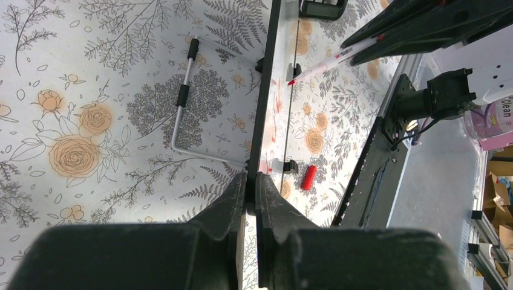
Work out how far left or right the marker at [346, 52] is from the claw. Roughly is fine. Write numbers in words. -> Right: eight centimetres.
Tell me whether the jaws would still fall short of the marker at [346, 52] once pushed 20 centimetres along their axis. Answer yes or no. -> No.
